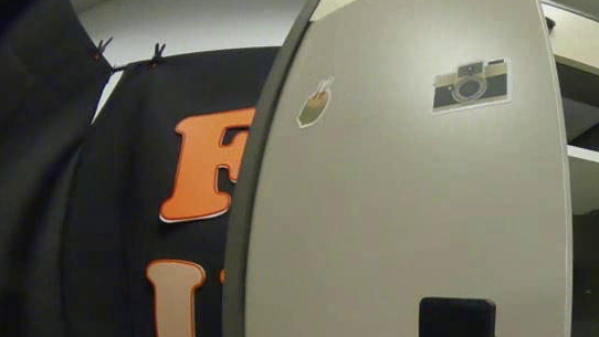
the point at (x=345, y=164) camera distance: 18.1 cm
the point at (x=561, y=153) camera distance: 12.6 cm
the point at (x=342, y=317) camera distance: 14.8 cm
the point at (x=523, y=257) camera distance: 11.9 cm
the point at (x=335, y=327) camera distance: 14.7 cm
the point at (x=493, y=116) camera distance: 15.5 cm
